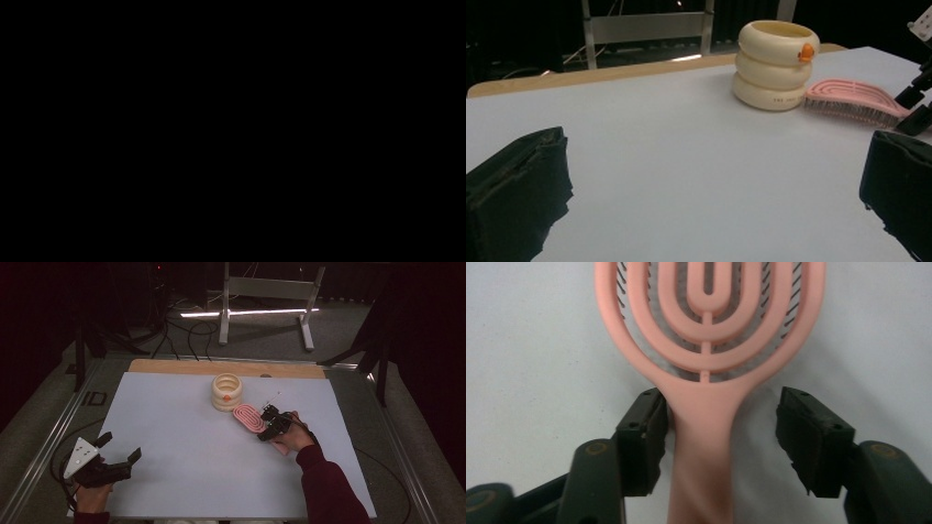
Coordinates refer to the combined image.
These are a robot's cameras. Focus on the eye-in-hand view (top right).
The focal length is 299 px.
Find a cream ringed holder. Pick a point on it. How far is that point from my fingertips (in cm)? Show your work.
Where the fingertips would meet: at (712, 149), depth ≈ 11.4 cm
Cream ringed holder: at (777, 60), depth ≈ 35.8 cm
Forward = object depth - fingertip depth = 35.8 - 11.4 = 24.4 cm
Right of the fingertips ≈ 10.0 cm
Down from the fingertips ≈ -9.0 cm
Distance = √(forward² + right² + down²) = √(24.4² + 10.0² + (-9.0)²) = 27.9 cm
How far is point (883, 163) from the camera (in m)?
0.08
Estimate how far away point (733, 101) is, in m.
0.42
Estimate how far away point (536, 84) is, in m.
0.46
